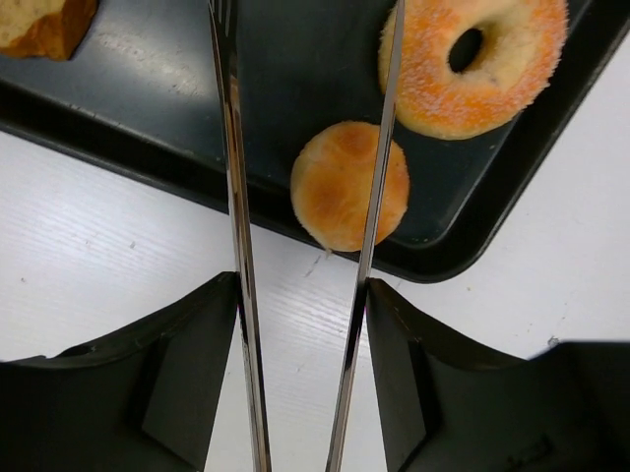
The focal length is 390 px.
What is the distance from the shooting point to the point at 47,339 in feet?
0.785

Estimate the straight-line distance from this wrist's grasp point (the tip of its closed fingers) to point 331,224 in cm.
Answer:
5.3

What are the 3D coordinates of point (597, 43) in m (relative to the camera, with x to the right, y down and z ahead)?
(0.155, -0.108, 0.211)

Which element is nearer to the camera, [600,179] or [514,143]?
[514,143]

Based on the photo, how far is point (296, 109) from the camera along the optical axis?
211mm

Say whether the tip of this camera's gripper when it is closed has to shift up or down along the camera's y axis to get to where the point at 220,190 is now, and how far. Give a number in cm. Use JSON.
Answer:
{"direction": "up", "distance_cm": 4.3}

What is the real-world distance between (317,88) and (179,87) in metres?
0.072

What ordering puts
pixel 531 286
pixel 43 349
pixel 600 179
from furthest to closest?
pixel 531 286
pixel 600 179
pixel 43 349

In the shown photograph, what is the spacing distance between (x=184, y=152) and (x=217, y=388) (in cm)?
13.2

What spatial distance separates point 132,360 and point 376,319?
75mm

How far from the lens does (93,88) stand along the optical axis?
189 mm

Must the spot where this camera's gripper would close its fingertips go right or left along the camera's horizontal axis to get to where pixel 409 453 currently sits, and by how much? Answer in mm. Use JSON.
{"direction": "right", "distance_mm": 26}

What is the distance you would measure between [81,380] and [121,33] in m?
0.184

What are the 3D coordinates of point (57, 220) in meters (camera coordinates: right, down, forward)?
(-0.142, -0.010, 0.211)

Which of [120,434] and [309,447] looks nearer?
[120,434]

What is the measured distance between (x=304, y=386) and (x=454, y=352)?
240 mm

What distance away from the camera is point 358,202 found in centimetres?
19.1

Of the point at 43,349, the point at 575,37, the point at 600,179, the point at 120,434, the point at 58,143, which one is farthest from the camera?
the point at 600,179

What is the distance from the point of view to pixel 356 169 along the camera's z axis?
19.0 cm

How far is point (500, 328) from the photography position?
1.018 feet

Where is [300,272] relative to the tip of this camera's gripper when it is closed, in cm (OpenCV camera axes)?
(-0.3, 0.5, 10.5)

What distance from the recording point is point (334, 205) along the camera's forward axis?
0.191 meters

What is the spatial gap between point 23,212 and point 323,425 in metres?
0.259

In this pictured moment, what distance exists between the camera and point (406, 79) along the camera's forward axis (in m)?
0.185

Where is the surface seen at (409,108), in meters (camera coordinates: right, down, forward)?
(0.047, -0.066, 0.193)

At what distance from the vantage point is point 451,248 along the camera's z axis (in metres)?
0.257

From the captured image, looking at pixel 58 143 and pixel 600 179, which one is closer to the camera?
pixel 58 143
